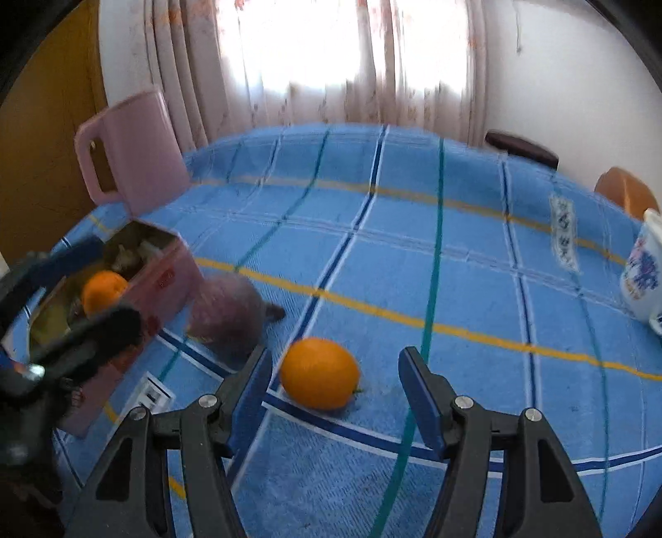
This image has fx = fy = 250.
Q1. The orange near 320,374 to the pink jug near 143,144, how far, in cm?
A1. Approx. 43.2 cm

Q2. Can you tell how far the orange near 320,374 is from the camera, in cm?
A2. Approx. 11.1 cm

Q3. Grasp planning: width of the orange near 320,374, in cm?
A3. Approx. 3.7 cm

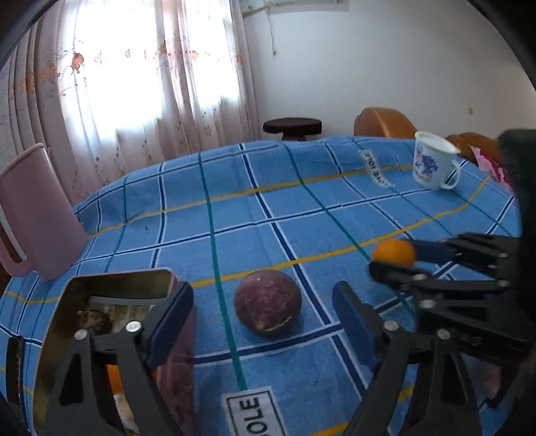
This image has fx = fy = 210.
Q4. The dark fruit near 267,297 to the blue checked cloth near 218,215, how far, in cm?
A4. Approx. 18.1 cm

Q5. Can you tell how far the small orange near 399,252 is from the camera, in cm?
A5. Approx. 13.3 cm

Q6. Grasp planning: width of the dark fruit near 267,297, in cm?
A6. Approx. 4.7 cm

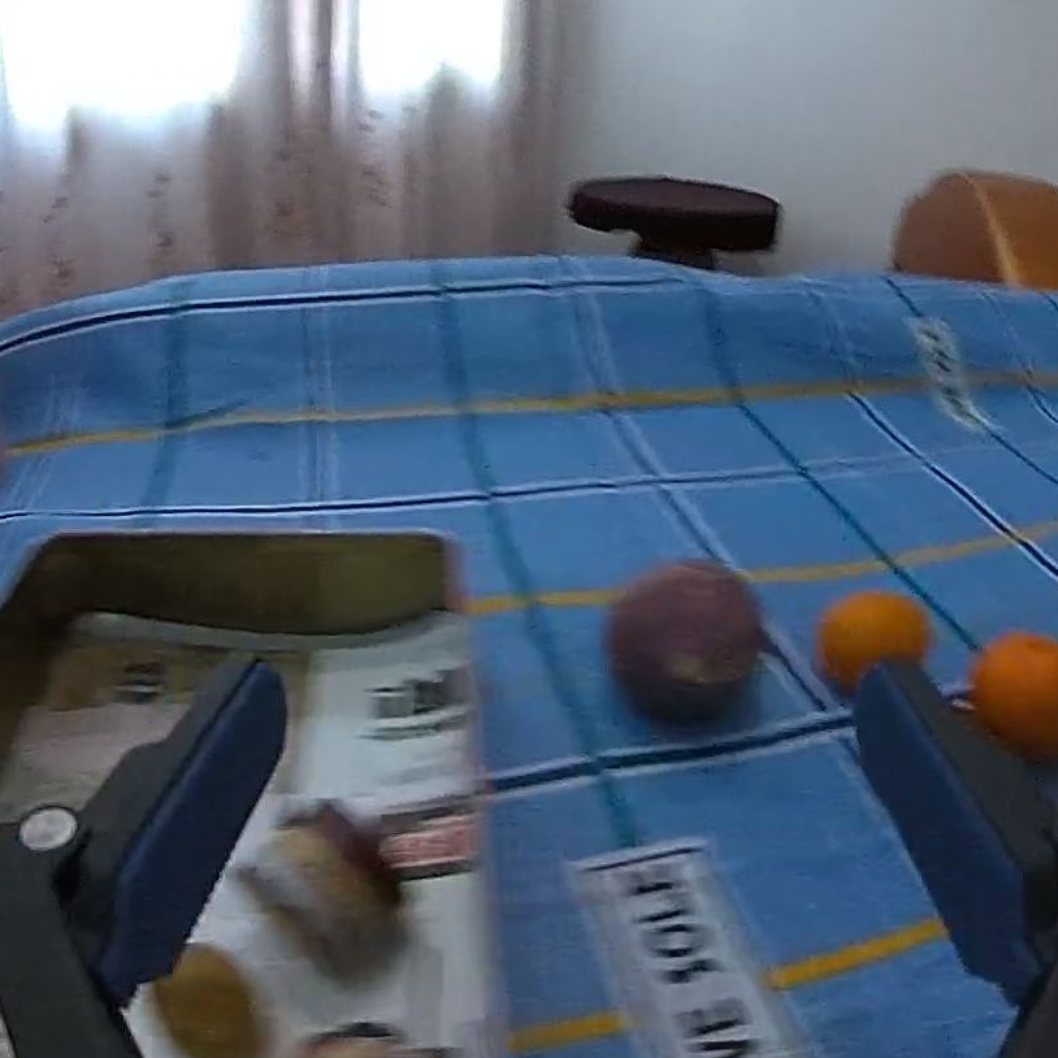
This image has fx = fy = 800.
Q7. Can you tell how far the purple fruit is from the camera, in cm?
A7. Approx. 22.2 cm

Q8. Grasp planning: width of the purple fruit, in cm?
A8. Approx. 4.6 cm

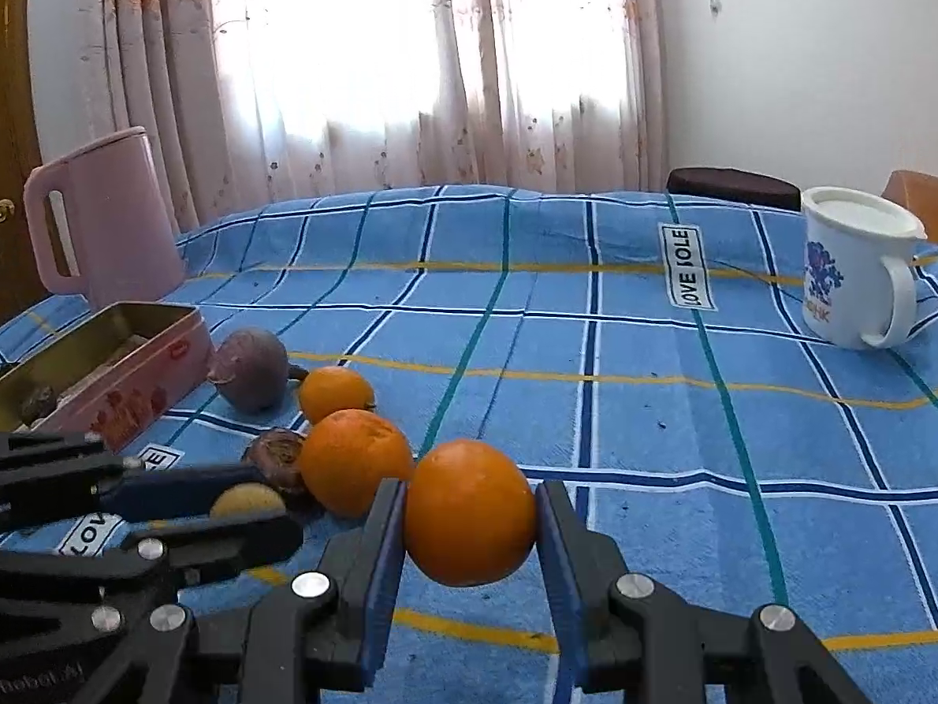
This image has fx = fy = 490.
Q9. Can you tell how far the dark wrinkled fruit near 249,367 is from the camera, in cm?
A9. Approx. 24.9 cm

